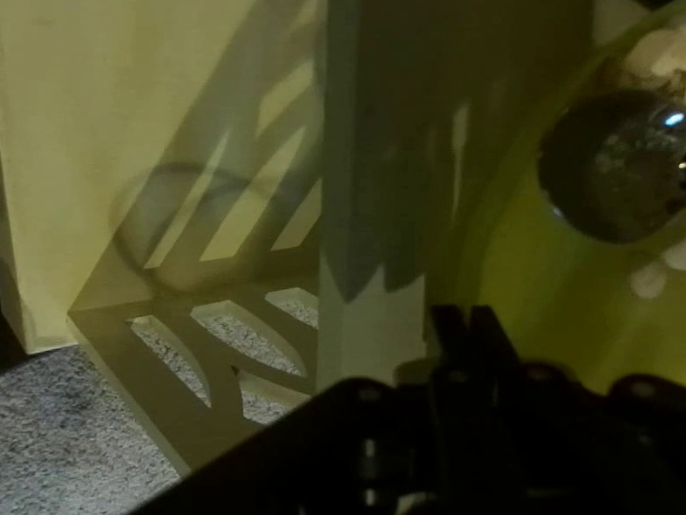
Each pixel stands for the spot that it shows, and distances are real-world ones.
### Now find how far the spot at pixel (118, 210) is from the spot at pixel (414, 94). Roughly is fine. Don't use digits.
Thirty-four centimetres.

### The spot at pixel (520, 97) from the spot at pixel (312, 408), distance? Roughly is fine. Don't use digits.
Eleven centimetres.

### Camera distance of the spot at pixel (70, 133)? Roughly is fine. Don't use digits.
Forty-one centimetres.

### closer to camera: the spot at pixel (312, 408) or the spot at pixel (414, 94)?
The spot at pixel (312, 408).

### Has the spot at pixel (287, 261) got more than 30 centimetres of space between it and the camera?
Yes.

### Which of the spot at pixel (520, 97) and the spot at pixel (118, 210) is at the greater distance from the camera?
The spot at pixel (118, 210).

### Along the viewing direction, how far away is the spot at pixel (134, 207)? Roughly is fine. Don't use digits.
Forty-five centimetres.

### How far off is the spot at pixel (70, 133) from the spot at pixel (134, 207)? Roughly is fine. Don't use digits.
Six centimetres.

